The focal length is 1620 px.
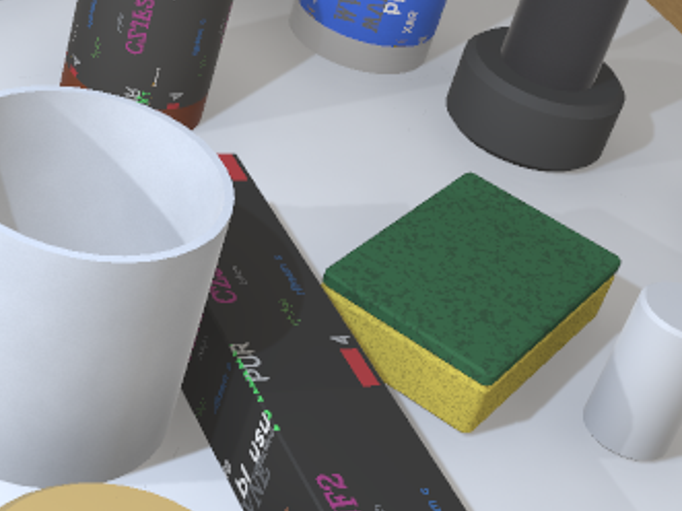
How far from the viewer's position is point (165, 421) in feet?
1.681

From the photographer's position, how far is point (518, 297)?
0.592 meters

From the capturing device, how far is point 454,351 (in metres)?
0.556

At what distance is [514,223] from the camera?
0.632 metres

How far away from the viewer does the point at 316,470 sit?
0.475 metres

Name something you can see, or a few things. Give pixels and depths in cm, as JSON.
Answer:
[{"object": "box", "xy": [318, 439], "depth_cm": 48.7}]
